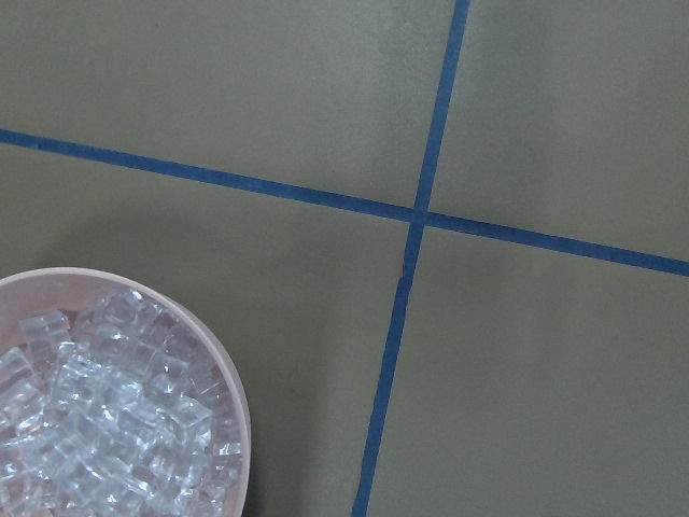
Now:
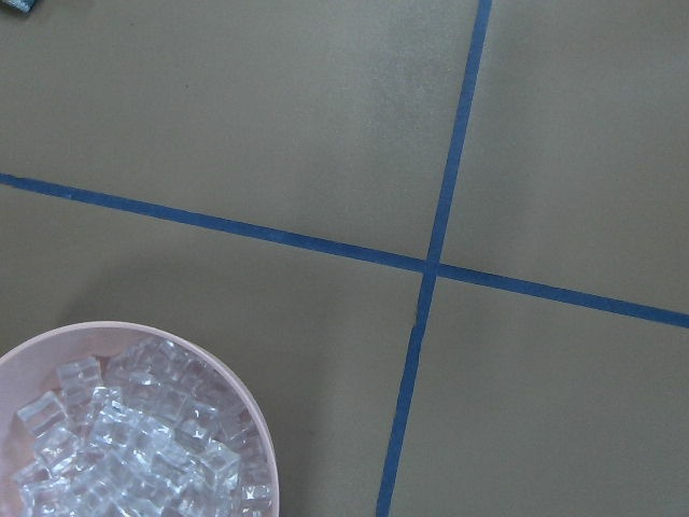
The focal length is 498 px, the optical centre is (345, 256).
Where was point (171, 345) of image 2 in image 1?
[138, 295]
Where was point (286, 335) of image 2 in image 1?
[266, 289]
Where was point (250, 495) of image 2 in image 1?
[222, 452]
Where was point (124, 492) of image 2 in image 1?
[93, 450]
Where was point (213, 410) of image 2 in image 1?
[184, 365]
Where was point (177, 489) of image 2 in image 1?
[144, 446]
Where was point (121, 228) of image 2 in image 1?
[90, 179]
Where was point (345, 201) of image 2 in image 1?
[326, 147]
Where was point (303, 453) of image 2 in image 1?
[284, 412]
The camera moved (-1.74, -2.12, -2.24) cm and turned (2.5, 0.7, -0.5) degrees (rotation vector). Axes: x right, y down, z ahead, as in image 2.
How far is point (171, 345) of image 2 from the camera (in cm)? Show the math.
Same point in image 1: (138, 295)
Lens distortion: small
Without the rotation = (138, 295) rotated by (-2.5, -0.7, 0.5) degrees = (129, 315)
Shift in x = 129 - 171 = -42 px
Pixels from centre = 129 - 345 = -216 px
Depth = (focal length * move right - pixels from centre * move ahead) / shift = (498 * (-1.74) - (-216) * (-2.24)) / (-42) = (-866.52 - 483.84) / (-42) = -1350.36 / (-42) = 32.2 cm
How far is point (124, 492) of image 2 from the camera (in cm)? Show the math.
Same point in image 1: (93, 450)
Lens distortion: small
Without the rotation = (93, 450) rotated by (-2.5, -0.7, 0.5) degrees = (79, 475)
Shift in x = 79 - 124 = -45 px
Pixels from centre = 79 - 345 = -266 px
Depth = (focal length * move right - pixels from centre * move ahead) / shift = (498 * (-1.74) - (-266) * (-2.24)) / (-45) = (-866.52 - 595.84) / (-45) = -1462.36 / (-45) = 32.5 cm
